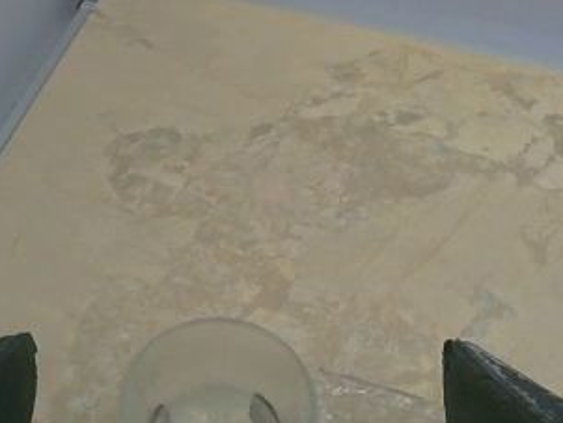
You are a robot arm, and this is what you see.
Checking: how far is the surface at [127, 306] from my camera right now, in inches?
17.6

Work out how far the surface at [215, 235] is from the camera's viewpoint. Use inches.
19.1

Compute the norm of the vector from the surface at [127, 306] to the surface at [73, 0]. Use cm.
34.6

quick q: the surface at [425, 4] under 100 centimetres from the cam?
yes

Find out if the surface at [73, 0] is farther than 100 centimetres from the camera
no

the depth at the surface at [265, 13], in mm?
630

